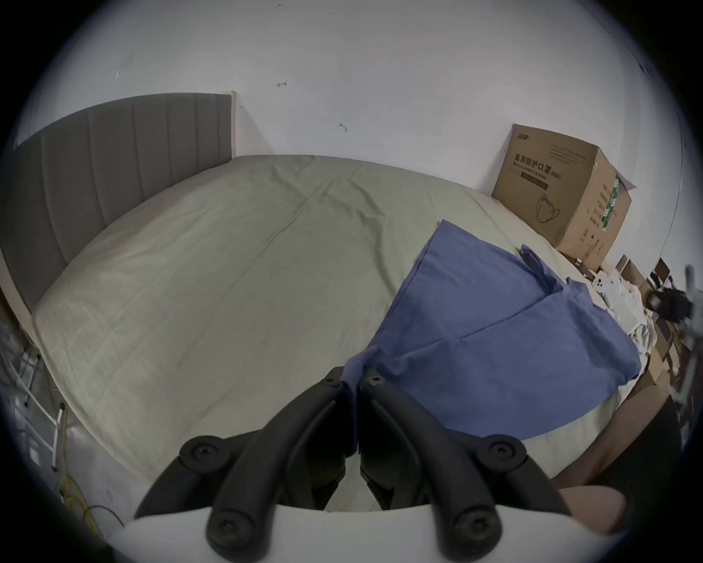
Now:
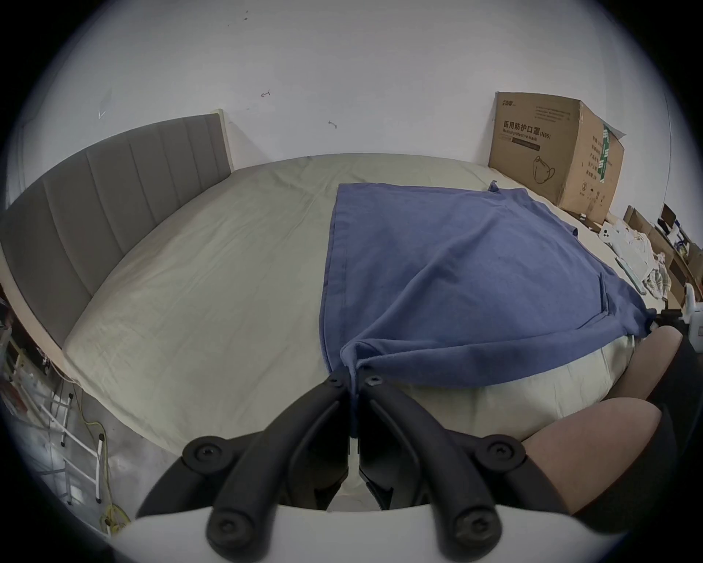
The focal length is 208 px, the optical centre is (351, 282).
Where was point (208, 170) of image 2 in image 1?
[208, 152]
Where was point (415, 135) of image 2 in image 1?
[424, 153]
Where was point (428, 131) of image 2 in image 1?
[437, 151]
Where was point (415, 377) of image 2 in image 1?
hidden
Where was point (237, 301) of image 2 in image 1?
[201, 307]
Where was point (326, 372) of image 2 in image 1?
hidden
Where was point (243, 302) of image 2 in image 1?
[207, 310]
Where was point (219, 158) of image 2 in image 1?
[222, 141]
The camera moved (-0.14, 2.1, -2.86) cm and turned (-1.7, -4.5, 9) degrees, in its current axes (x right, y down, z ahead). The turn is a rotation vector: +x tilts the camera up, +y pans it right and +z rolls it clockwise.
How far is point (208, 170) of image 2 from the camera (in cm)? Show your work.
In image 1: (208, 152)
Lens distortion: too large to triangulate
Depth ≈ 71.1 cm
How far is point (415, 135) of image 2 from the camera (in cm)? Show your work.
In image 1: (424, 153)
Lens distortion: too large to triangulate
Depth ≈ 89.2 cm
